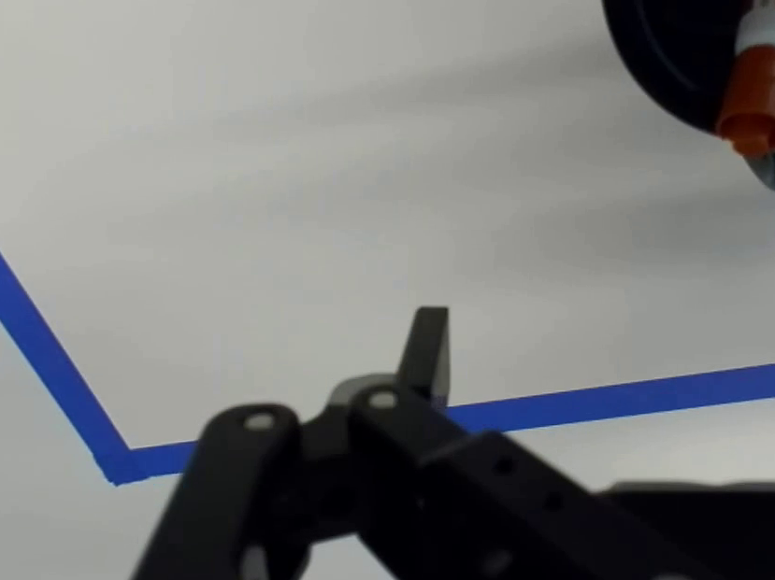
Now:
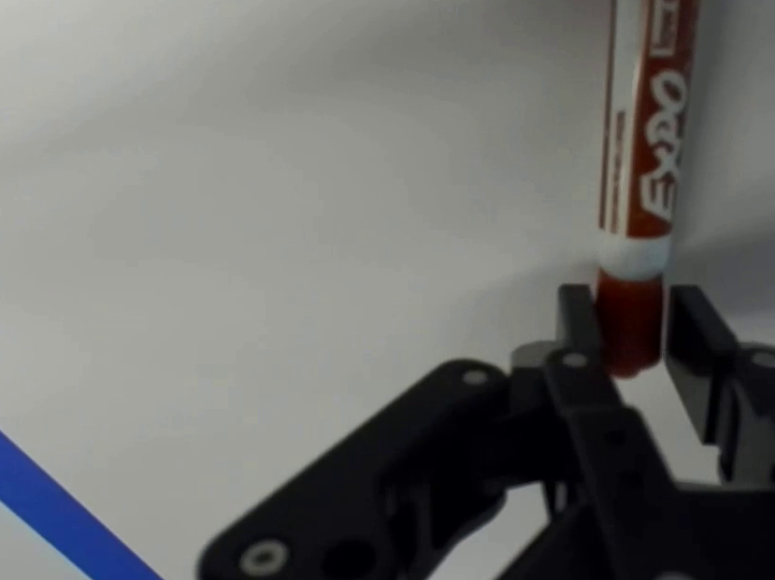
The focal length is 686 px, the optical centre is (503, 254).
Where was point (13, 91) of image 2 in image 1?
[75, 63]
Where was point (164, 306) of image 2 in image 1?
[132, 203]
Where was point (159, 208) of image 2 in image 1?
[144, 146]
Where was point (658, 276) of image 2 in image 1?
moved
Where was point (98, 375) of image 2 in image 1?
[79, 236]
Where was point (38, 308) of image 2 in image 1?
[52, 187]
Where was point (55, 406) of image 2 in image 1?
[45, 249]
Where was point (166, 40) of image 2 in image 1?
[171, 59]
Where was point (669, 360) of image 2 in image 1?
on the gripper
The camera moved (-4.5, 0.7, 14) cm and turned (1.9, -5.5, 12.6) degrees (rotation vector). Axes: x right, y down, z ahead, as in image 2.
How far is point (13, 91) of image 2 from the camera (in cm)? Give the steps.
Match in image 1: (75, 63)
Lens distortion: small
With the camera's turn undone = (75, 63) rotated by (-1.9, 5.5, -12.6) degrees = (137, 182)
Parallax in x = 137 - 13 = 124 px
Pixels from centre = 137 - 503 = -366 px
Depth = (focal length × move right - pixels from centre × move ahead) / parallax = (686 × (-4.5) - (-366) × 14) / 124 = (-3087 - (-5124)) / 124 = 2037 / 124 = 16.4 cm
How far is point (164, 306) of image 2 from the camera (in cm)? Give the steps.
Match in image 1: (132, 203)
Lens distortion: small
With the camera's turn undone = (132, 203) rotated by (-1.9, 5.5, -12.6) degrees = (213, 299)
Parallax in x = 213 - 164 = 49 px
Pixels from centre = 213 - 503 = -290 px
Depth = (focal length × move right - pixels from centre × move ahead) / parallax = (686 × (-4.5) - (-290) × 14) / 49 = (-3087 - (-4060)) / 49 = 973 / 49 = 19.9 cm
